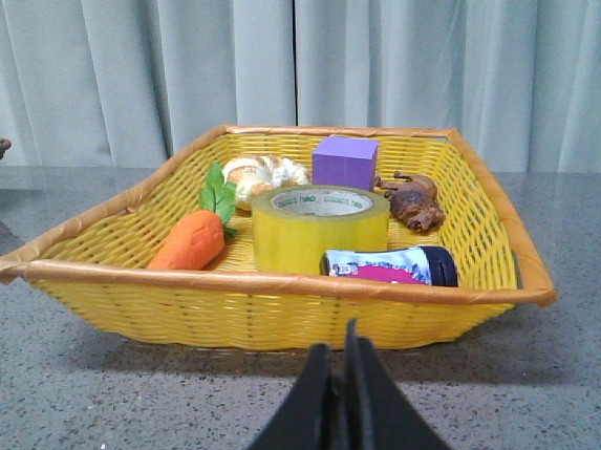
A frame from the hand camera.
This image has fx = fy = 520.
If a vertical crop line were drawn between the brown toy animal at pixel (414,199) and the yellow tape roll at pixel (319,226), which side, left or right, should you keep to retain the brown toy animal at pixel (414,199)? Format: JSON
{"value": "right"}

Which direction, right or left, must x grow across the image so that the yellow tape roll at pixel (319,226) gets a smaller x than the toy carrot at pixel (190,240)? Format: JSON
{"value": "left"}

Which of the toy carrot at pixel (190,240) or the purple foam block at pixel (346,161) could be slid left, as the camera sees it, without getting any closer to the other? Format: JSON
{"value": "the toy carrot"}

